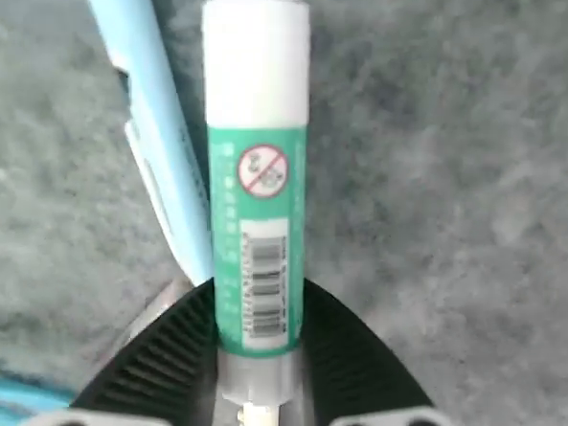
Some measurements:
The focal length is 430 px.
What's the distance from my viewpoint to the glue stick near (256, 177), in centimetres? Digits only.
8.7

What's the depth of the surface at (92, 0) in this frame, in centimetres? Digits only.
9.3

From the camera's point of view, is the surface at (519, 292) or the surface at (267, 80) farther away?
surface at (519, 292)

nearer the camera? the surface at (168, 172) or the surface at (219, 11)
surface at (219, 11)

